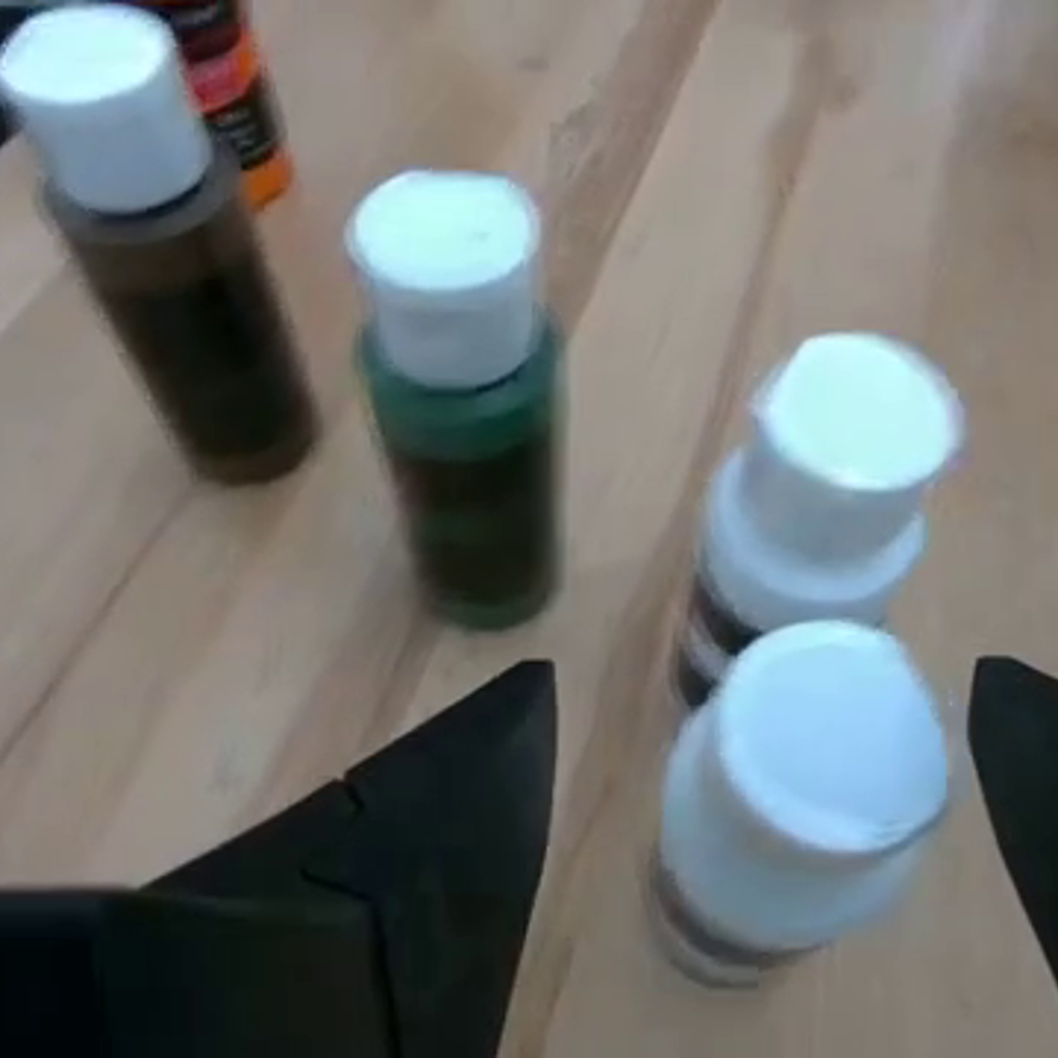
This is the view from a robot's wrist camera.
Query: If the camera wanted to lean toward the black-banded paint bottle at pixel (812, 545), which way would it lean, left or right? Return JSON.
Result: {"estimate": "right"}
Query: Which way should I push the green paint bottle at pixel (459, 339) to get it closer to the black-banded paint bottle at pixel (812, 545): left or right, from the camera's view? Return JSON.
Result: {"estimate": "right"}
Query: Reading the image line by line, starting at the top like a page of text, which of the black-banded paint bottle at pixel (812, 545) or the green paint bottle at pixel (459, 339) comes later? Return JSON.
Result: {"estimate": "the black-banded paint bottle"}
